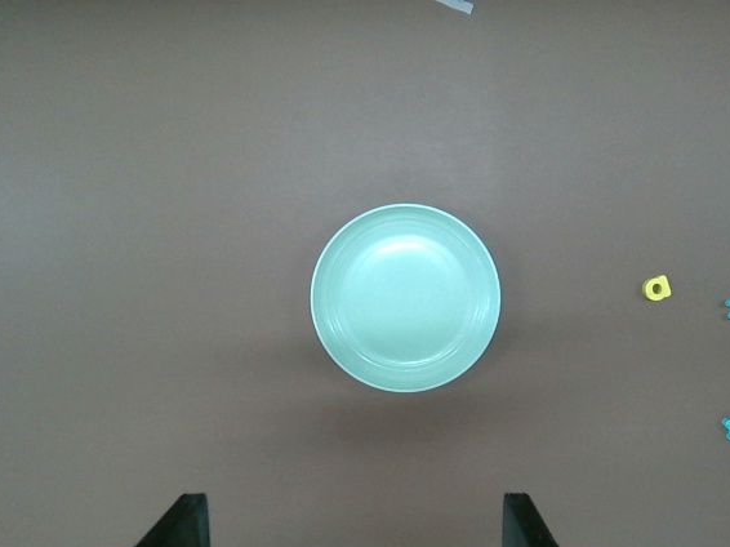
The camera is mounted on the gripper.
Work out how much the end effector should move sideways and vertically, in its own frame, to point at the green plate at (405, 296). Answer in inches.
right 1.1, up 2.0
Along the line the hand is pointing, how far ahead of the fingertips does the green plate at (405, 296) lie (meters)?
0.377
